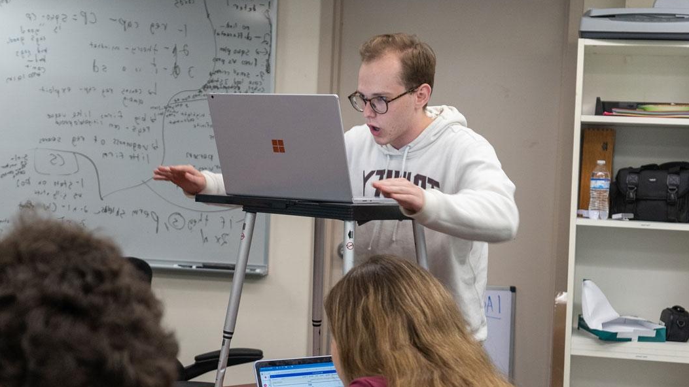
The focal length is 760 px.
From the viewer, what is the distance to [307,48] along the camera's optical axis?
3266 millimetres

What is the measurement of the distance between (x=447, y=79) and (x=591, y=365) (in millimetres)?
1366

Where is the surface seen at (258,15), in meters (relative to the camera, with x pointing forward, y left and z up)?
(3.24, 0.36, 0.75)

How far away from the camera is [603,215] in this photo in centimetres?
289

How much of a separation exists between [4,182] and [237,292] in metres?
2.13

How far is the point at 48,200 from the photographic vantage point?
3.42 metres

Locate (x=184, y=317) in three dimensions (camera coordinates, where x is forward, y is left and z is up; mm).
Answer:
(3411, 714, -554)

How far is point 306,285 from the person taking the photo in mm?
3296

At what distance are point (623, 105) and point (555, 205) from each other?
2.00 feet

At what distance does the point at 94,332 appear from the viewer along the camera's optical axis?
1.76 feet

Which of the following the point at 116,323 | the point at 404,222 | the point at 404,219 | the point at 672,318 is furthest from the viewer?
the point at 672,318

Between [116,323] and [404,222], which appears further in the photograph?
[404,222]

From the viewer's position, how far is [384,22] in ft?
11.3

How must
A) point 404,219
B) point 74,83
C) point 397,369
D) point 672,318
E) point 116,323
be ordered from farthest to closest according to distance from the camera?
1. point 74,83
2. point 672,318
3. point 404,219
4. point 397,369
5. point 116,323

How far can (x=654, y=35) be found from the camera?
2.76m

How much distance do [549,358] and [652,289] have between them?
543 mm

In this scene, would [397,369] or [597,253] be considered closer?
[397,369]

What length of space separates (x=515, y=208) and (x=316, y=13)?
1900mm

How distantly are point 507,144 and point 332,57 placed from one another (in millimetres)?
865

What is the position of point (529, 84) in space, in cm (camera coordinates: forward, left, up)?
(334, -81, 48)

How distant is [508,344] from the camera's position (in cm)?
334

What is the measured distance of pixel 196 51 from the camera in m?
3.29

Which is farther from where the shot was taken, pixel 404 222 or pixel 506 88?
pixel 506 88
